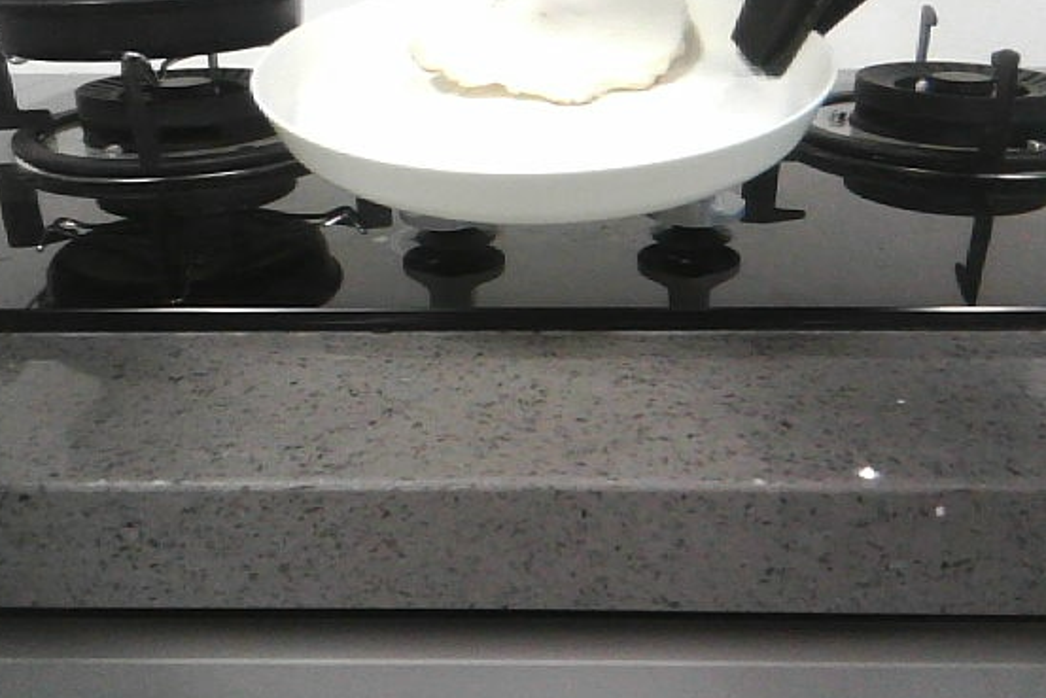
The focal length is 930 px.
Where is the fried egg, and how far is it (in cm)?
(538, 25), 33.0 cm
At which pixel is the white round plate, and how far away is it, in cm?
(354, 67), 34.7 cm
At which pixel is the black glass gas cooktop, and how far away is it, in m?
(173, 191), 0.450 m
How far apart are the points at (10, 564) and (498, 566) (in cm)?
12.7
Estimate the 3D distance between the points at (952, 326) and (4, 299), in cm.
85.7
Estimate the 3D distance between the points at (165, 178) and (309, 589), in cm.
27.8
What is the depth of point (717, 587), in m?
0.24
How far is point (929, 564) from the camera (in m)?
0.24
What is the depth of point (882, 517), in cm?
23.3
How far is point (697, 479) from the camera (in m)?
0.23
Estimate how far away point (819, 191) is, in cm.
81.6
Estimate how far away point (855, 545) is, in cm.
23.6
